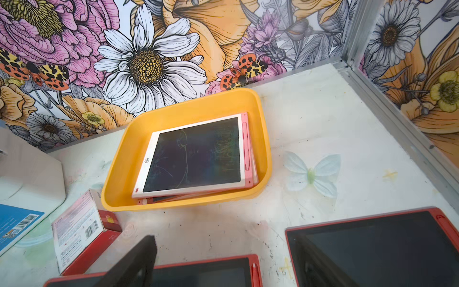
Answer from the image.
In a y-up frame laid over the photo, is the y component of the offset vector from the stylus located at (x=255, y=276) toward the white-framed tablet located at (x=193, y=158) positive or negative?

positive

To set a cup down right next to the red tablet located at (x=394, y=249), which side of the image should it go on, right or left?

right

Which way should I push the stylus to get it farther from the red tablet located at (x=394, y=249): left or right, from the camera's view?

left

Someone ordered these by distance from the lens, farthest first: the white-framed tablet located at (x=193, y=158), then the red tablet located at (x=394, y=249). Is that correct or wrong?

correct

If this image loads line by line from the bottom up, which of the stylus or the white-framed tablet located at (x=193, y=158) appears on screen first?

the stylus

